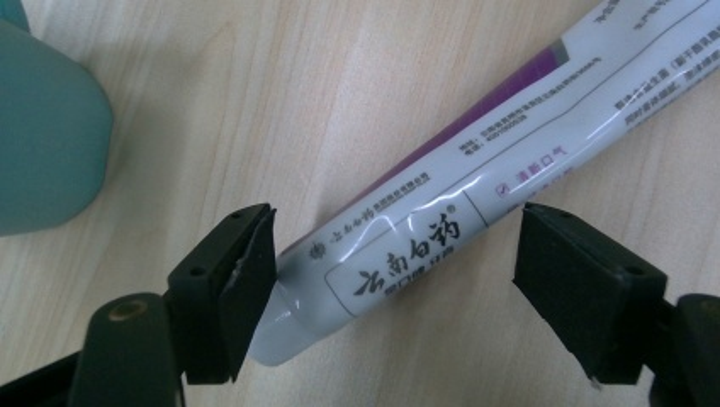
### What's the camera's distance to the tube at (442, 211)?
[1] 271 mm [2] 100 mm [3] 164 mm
[2] 100 mm

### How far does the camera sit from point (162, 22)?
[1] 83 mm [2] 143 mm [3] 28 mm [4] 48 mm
[2] 143 mm

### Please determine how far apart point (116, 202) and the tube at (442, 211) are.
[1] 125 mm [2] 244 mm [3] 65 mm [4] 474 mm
[1] 125 mm

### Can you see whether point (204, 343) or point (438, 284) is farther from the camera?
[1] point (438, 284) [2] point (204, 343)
[1] point (438, 284)

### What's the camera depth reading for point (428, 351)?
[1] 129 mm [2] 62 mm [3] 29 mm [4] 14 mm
[1] 129 mm

